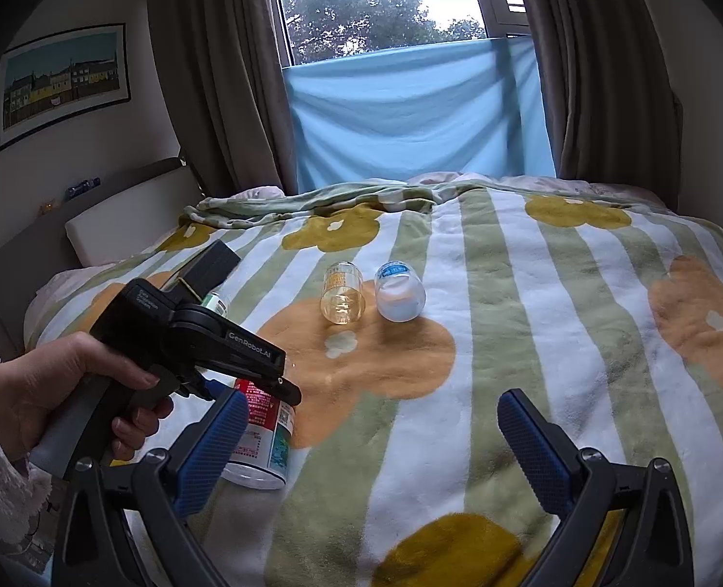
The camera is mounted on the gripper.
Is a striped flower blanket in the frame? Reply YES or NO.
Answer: YES.
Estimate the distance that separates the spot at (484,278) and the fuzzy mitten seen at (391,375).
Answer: This photo doesn't show any fuzzy mitten.
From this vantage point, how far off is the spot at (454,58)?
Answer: The z-distance from the camera to the spot at (454,58) is 85cm.
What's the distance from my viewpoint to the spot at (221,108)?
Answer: The spot at (221,108) sits 94cm from the camera.
